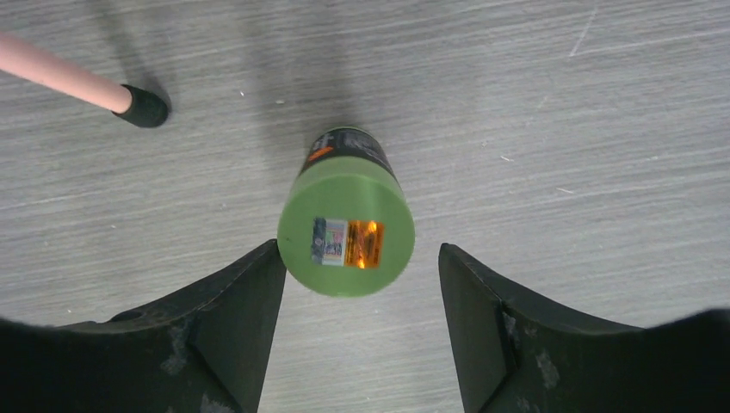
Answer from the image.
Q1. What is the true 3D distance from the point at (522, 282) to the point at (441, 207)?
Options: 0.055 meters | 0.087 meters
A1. 0.087 meters

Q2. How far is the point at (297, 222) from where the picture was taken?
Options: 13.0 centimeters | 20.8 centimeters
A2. 13.0 centimeters

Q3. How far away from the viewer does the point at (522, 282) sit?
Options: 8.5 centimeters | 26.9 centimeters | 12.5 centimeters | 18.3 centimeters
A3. 26.9 centimeters

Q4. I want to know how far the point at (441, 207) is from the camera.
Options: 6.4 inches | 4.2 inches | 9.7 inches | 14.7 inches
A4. 9.7 inches

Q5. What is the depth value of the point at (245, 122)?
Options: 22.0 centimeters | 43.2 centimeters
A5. 22.0 centimeters

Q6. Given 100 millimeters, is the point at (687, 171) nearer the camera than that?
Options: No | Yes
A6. No

